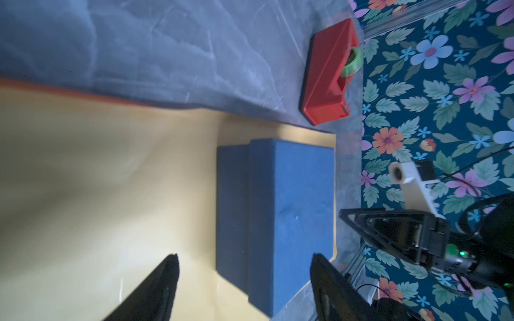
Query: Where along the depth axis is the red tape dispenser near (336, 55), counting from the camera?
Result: approx. 29.3 centimeters
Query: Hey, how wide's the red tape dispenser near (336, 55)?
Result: approx. 7.6 centimeters
